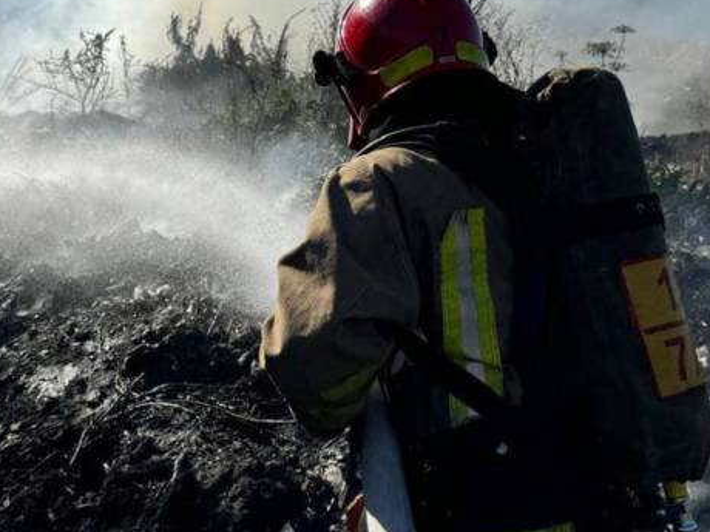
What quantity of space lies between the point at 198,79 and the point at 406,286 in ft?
34.3

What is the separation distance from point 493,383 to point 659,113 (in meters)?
19.5

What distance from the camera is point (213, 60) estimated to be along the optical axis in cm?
1213

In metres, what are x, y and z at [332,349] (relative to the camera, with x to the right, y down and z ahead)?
(-0.04, 0.16, 2.03)

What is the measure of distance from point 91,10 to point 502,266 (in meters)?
16.7

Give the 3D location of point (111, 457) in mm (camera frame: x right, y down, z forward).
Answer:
(-1104, 864, 4723)

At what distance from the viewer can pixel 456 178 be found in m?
2.19

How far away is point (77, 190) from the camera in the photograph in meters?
7.35

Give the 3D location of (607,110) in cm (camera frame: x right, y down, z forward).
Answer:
(54, -34, 225)

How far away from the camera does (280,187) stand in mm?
8373

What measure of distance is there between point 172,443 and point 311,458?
646mm

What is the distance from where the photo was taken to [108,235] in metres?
6.62

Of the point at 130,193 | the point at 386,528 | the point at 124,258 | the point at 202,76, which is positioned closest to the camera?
the point at 386,528

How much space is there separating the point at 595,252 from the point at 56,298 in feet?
14.3

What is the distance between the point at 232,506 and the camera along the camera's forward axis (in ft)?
14.1

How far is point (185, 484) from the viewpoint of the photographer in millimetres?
4445

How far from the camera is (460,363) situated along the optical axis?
2.13m

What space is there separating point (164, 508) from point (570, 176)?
2.74 m

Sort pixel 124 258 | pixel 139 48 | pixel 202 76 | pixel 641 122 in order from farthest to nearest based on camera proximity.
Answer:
pixel 641 122 > pixel 139 48 > pixel 202 76 > pixel 124 258

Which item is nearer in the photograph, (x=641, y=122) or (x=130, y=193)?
(x=130, y=193)

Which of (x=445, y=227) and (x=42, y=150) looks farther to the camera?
(x=42, y=150)

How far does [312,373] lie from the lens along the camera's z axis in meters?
2.05

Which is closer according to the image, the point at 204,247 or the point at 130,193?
the point at 204,247
